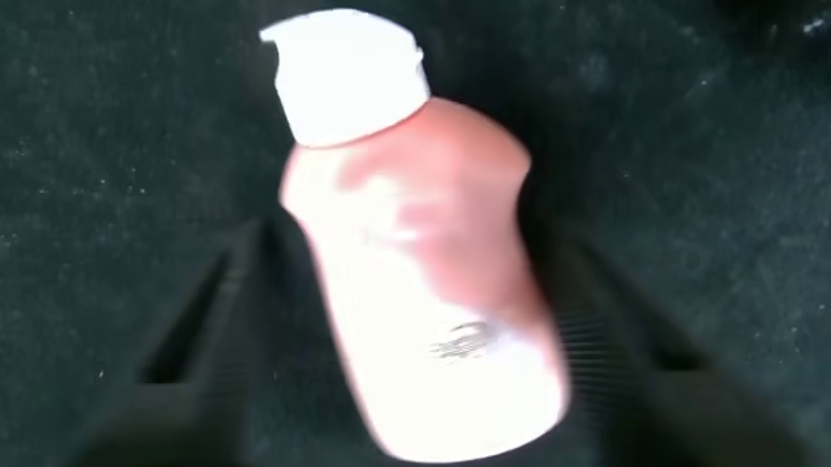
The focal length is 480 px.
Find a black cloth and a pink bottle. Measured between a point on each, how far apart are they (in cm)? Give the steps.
Black cloth: pixel (95, 136), depth ≈ 10.6 cm
Pink bottle: pixel (405, 174), depth ≈ 8.5 cm
Gap in the image plane ≈ 6.9 cm
Depth gap = 10.6 − 8.5 = 2.1 cm
Distance = √(gap in the image plane² + depth gap²) = √(6.9² + 2.1²) = 7.2 cm
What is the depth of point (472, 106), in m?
0.110
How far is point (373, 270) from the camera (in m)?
0.093
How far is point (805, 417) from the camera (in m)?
0.182
